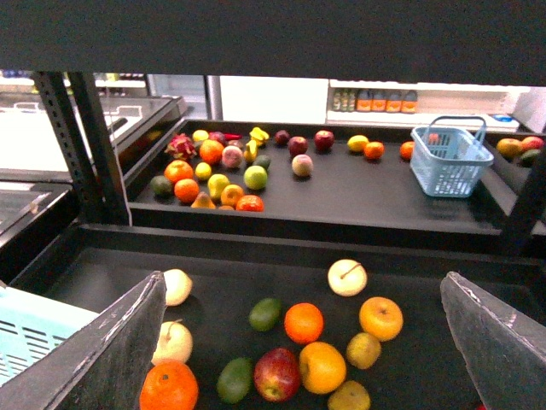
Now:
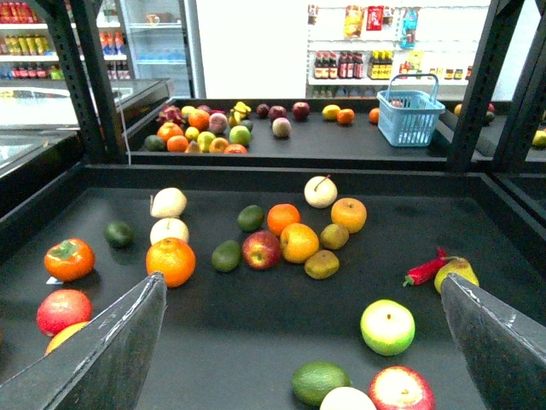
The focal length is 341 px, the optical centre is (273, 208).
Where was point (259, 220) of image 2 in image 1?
[275, 319]
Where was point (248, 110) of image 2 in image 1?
[266, 137]
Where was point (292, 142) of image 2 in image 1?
[313, 184]
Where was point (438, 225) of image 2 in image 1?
hidden
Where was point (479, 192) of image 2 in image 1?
[536, 283]
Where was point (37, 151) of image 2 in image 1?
[25, 220]
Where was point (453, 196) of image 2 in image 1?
[503, 282]
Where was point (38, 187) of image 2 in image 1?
[25, 262]
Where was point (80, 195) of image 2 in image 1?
[75, 259]
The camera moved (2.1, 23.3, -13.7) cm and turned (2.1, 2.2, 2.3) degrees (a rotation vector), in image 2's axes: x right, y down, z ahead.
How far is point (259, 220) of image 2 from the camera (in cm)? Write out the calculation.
Match in image 1: (275, 319)
Lens distortion: small
Without the rotation = (275, 319) rotated by (-2.1, -2.2, -2.3) degrees = (267, 333)
Parallax in y = 333 − 220 = 113 px
Pixels from centre = 333 − 208 = 125 px
Depth = (focal length × move down − pixels from centre × move ahead) ÷ parallax = (341 × 23.3 − 125 × (-13.7)) ÷ 113 = (7945.3 − (-1712.5)) ÷ 113 = 9657.8 ÷ 113 = 85.5 cm
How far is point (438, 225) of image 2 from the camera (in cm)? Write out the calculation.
Match in image 1: hidden, so can't triangulate
Depth ≈ 86.9 cm
